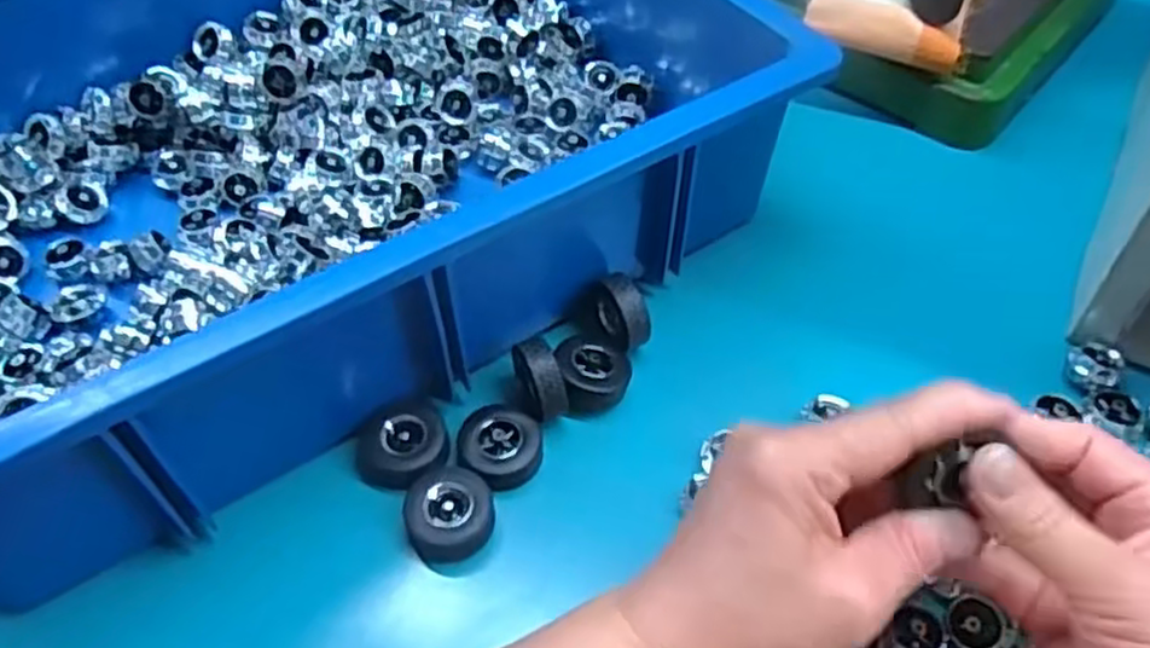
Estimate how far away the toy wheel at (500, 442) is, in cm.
38.9
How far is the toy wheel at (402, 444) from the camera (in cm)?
39.4
